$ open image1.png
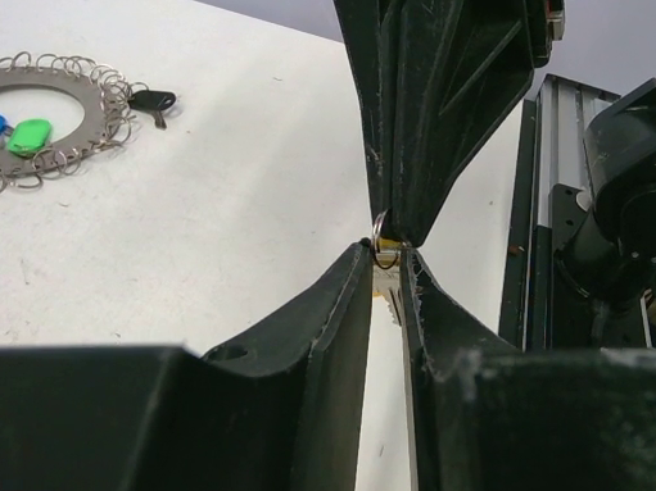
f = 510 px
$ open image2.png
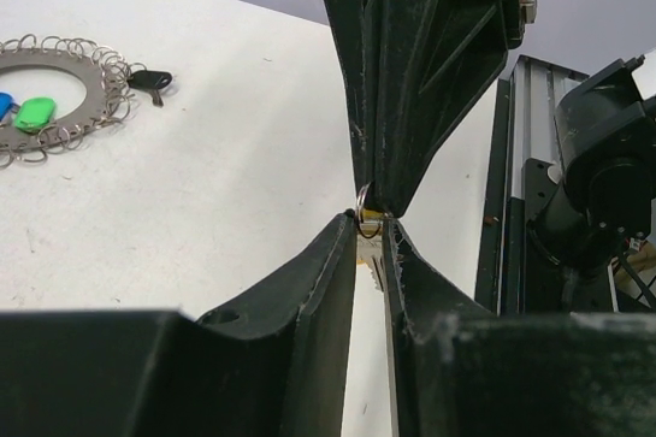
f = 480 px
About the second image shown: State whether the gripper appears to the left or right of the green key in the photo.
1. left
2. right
2

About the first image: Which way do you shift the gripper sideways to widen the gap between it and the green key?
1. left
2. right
2

